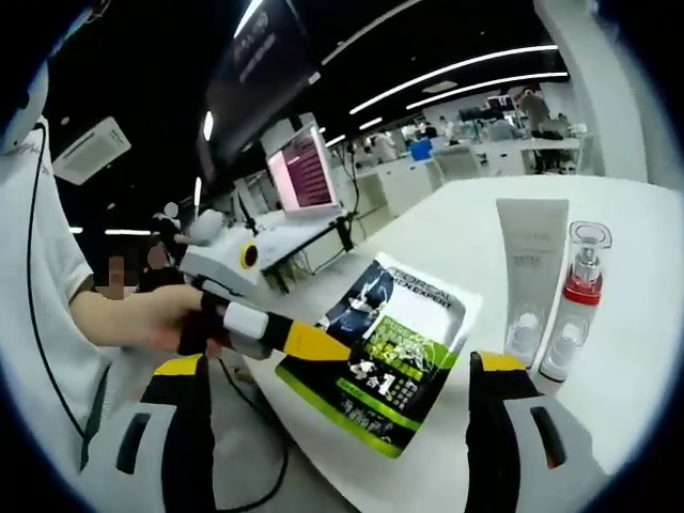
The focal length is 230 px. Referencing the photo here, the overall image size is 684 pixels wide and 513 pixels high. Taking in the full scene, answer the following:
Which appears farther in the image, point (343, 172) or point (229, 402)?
point (343, 172)

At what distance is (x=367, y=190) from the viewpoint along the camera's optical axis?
3838 millimetres

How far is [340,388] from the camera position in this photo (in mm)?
146

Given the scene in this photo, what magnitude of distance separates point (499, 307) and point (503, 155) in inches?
86.58

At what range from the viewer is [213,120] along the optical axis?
0.716 m

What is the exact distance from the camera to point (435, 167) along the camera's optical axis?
2.171 metres

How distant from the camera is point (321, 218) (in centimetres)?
60.0

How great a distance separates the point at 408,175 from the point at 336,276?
2387 mm

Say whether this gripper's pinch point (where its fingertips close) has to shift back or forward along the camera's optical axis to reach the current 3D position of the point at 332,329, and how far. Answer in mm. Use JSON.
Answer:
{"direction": "forward", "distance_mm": 49}

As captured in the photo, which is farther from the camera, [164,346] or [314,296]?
[314,296]

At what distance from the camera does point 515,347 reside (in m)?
0.115

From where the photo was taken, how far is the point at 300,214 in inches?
28.54

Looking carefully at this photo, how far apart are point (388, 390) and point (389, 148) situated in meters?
5.272

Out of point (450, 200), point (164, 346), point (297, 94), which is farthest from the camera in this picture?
point (450, 200)

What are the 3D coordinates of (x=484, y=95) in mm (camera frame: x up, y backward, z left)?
(3853, -3471, -3483)

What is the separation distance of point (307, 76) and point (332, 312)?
43.5cm

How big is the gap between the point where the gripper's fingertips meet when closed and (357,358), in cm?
3.4

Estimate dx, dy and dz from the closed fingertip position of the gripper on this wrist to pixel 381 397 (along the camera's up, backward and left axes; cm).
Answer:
(-4.2, -0.8, -1.9)

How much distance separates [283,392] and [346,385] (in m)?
0.194

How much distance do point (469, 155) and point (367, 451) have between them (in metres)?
2.087

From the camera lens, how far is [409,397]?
0.131 metres

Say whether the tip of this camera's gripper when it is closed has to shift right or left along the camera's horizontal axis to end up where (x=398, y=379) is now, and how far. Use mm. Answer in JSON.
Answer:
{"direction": "right", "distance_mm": 31}

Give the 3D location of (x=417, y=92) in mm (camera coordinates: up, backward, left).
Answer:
(4374, -4546, -2097)

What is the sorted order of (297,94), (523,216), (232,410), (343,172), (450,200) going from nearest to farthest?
(523,216) < (232,410) < (297,94) < (450,200) < (343,172)

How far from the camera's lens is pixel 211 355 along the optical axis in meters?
0.188

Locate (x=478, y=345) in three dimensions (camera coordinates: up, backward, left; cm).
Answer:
(-11.1, -23.1, -17.8)

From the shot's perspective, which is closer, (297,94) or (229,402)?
(229,402)
